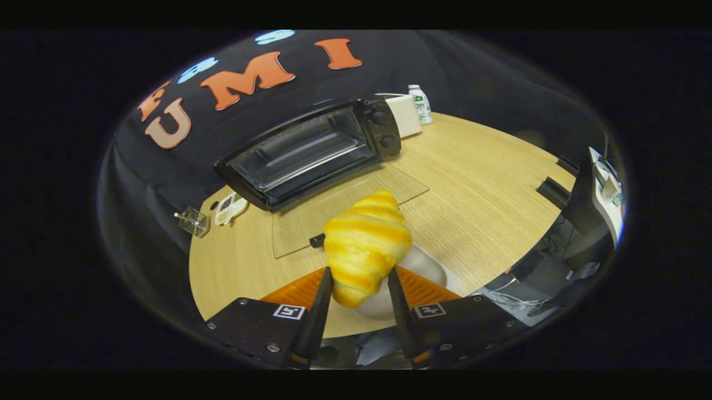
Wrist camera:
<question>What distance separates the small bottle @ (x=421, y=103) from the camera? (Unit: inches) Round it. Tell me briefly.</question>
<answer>That's 18in.</answer>
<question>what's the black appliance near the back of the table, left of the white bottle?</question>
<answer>a toaster oven</answer>
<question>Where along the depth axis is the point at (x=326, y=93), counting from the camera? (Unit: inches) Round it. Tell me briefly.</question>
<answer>I'd say 26in.</answer>
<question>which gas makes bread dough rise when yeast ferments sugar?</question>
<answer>carbon dioxide</answer>
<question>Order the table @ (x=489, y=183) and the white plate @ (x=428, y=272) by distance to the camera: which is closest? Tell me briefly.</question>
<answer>The white plate sits closer.</answer>
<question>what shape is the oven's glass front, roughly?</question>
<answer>a long rectangle</answer>
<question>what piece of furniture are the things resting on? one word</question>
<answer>table</answer>
